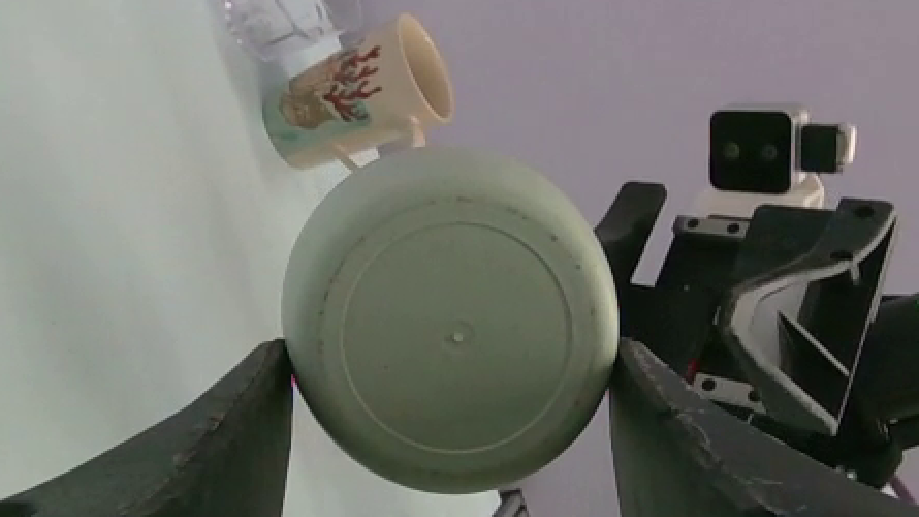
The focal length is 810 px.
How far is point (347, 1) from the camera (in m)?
0.692
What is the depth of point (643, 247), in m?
0.392
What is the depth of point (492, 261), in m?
0.130
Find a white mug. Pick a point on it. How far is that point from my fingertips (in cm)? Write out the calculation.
Where the fingertips would meet: pixel (453, 361), depth ≈ 14.9 cm
White mug: pixel (381, 92), depth ≈ 63.5 cm
Ahead = object depth − fingertip depth = 63.5 − 14.9 = 48.6 cm
Right of the fingertips ≈ -6.3 cm
Down from the fingertips ≈ -15.4 cm
Straight-line distance = √(ahead² + right² + down²) = √(48.6² + (-6.3)² + (-15.4)²) = 51.4 cm
